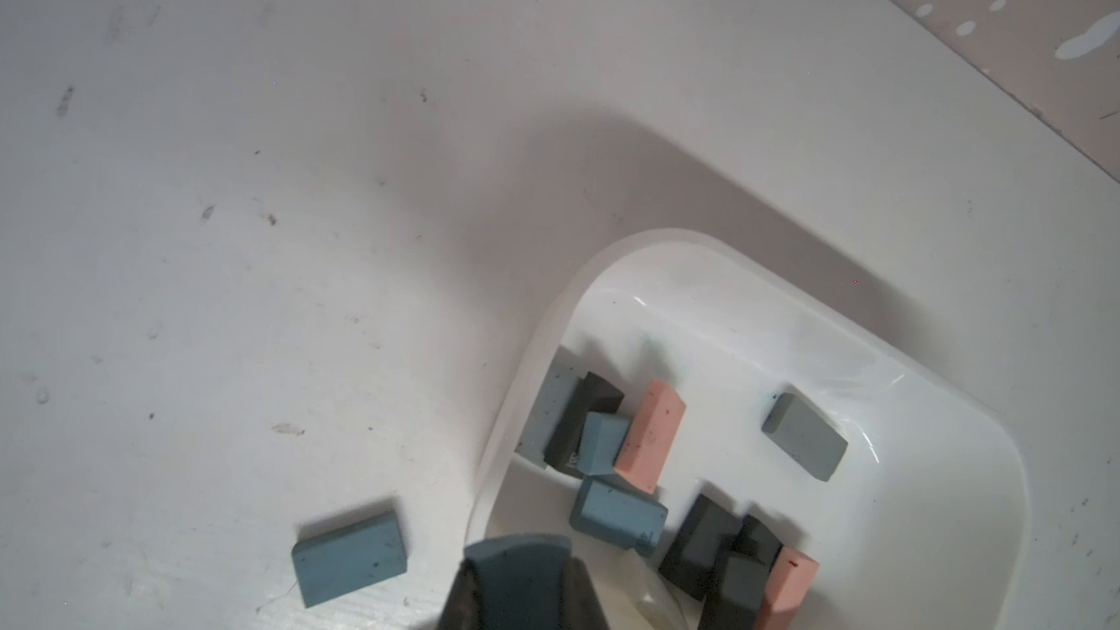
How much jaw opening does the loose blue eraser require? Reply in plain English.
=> Around 2.7 cm across.
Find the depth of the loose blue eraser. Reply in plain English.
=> Looks like 19.0 cm.
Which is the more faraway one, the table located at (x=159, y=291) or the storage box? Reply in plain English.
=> The storage box is further away.
